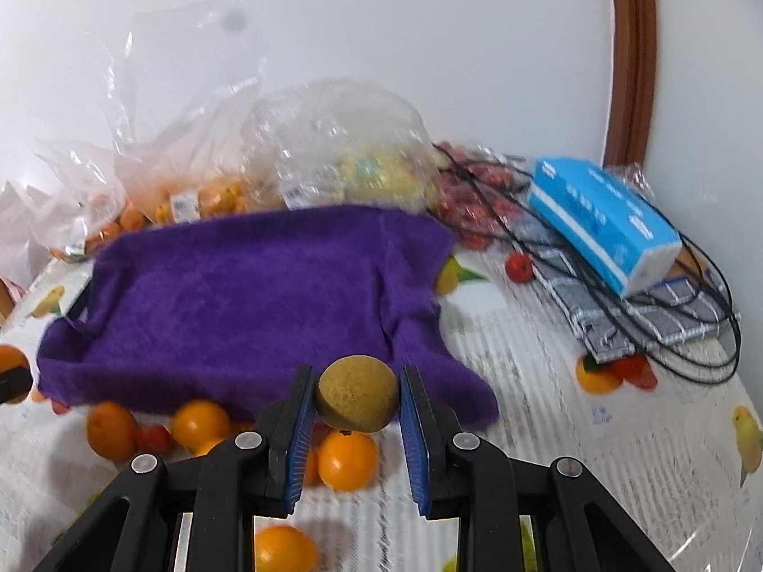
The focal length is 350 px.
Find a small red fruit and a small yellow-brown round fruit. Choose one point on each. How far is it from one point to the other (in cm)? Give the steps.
Small red fruit: at (154, 436), depth: about 17.9 cm
Small yellow-brown round fruit: at (358, 393), depth: about 10.2 cm
Gap in the image plane: about 14.5 cm
Depth gap = 17.9 - 10.2 = 7.7 cm
Straight-line distance = sqrt(gap in the image plane^2 + depth gap^2) = sqrt(14.5^2 + 7.7^2) = 16.4 cm
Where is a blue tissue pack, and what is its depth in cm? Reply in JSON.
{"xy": [604, 220], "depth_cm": 23.5}
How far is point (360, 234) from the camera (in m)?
0.34
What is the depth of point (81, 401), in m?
0.21
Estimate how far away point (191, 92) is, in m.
0.38
